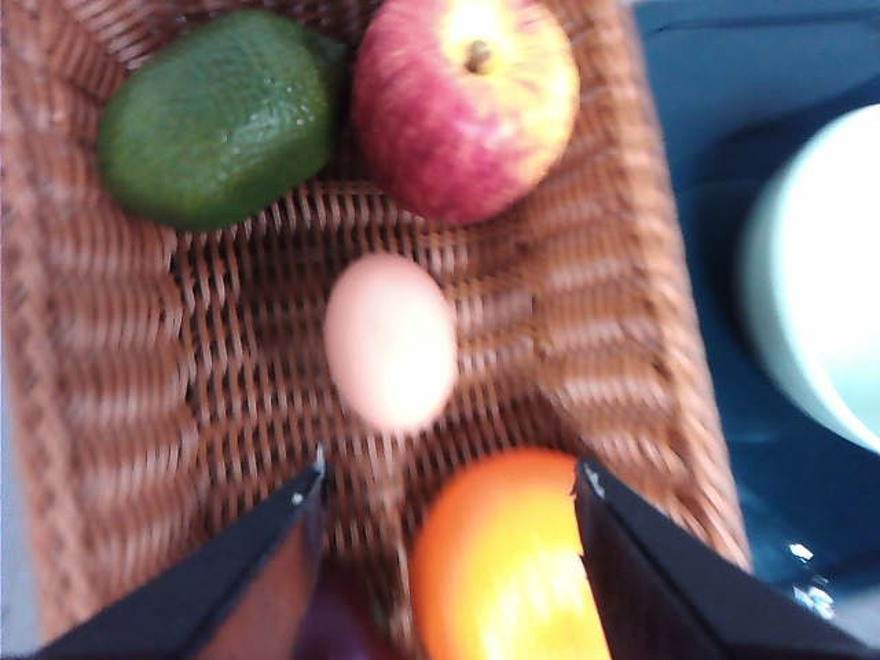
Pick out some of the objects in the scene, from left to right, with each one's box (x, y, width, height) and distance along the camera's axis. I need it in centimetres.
- brown wicker basket: [3, 0, 745, 649], 20.5 cm
- green avocado: [98, 10, 247, 220], 17.8 cm
- brown egg: [324, 253, 132, 179], 19.6 cm
- red apple: [353, 0, 226, 224], 17.5 cm
- orange fruit: [410, 450, 199, 210], 17.9 cm
- white bowl: [738, 104, 142, 348], 21.9 cm

